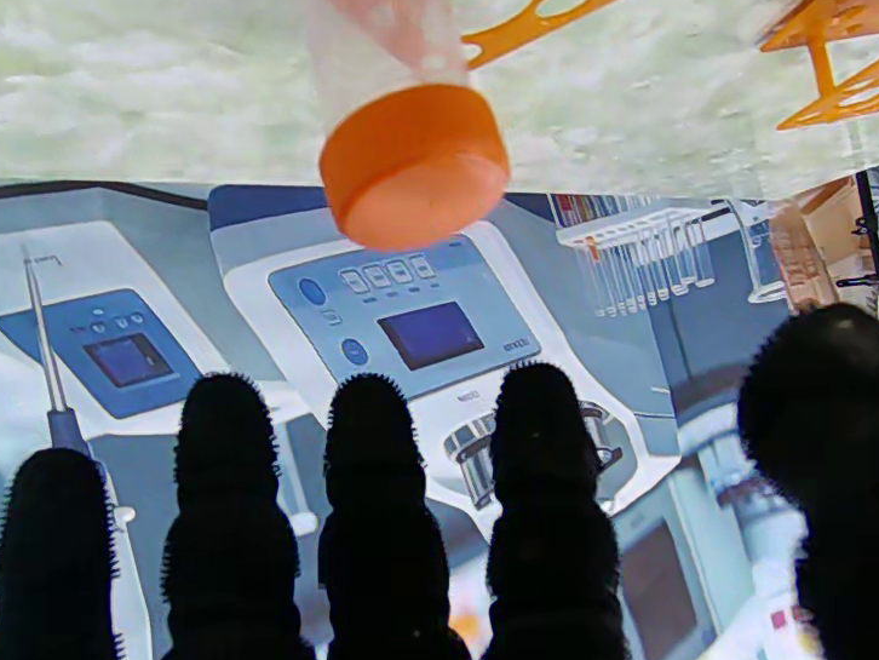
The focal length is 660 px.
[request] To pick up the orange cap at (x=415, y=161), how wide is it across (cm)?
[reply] Roughly 3.3 centimeters.
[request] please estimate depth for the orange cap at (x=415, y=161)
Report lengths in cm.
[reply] I'd say 11.2 centimeters.
